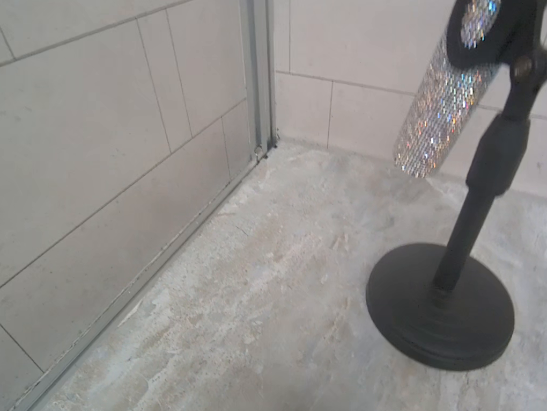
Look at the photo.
* **camera proximity the surface at [260, 249] vs the surface at [296, 177]:** the surface at [260, 249]
* **3D distance between the surface at [7, 193] and the surface at [116, 91]:** 11.1 centimetres
* **the surface at [21, 231] depth estimate:** 26.4 centimetres
* **distance camera to the surface at [518, 278]:** 30.4 centimetres
* **camera-to-surface at [116, 91] distance:** 31.2 centimetres
